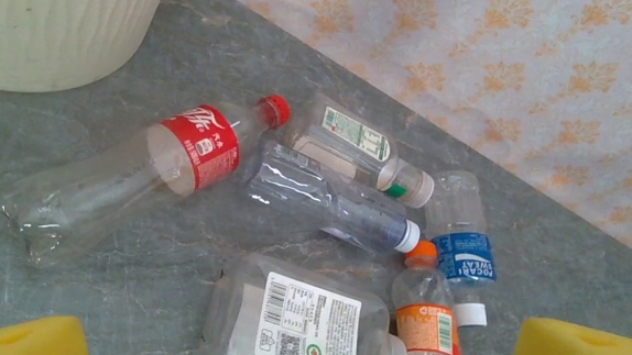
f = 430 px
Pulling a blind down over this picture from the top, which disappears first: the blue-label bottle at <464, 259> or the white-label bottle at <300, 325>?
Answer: the blue-label bottle
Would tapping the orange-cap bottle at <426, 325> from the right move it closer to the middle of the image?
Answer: yes
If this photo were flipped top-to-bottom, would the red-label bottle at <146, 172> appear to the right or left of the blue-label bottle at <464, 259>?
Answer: left
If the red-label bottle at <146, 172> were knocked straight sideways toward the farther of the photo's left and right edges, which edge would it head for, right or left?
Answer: right
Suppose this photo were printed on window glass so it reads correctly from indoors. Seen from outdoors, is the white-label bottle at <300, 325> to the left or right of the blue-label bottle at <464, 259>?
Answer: right
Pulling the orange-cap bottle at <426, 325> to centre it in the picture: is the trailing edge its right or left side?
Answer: right
